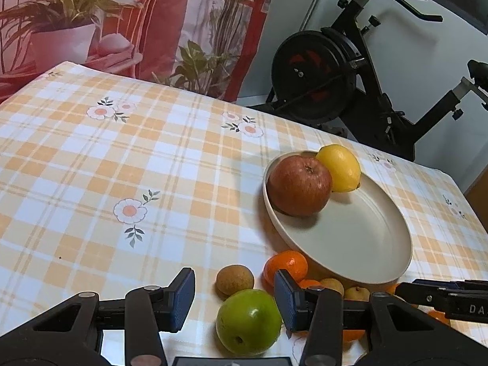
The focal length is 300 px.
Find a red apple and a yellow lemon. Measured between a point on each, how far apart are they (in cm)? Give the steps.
Red apple: at (299, 185), depth ≈ 27.8 cm
Yellow lemon: at (340, 167), depth ≈ 33.6 cm
Difference across the image ≈ 6.9 cm
Depth difference = 33.6 - 27.8 = 5.8 cm
Distance = √(difference across the image² + depth difference²) = √(6.9² + 5.8²) = 9.0 cm
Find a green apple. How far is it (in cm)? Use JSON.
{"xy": [248, 322], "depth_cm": 17.9}
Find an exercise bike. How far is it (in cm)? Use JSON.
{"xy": [359, 71], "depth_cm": 114.4}
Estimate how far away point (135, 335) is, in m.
0.073
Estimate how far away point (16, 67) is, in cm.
38.2
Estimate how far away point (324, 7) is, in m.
1.339
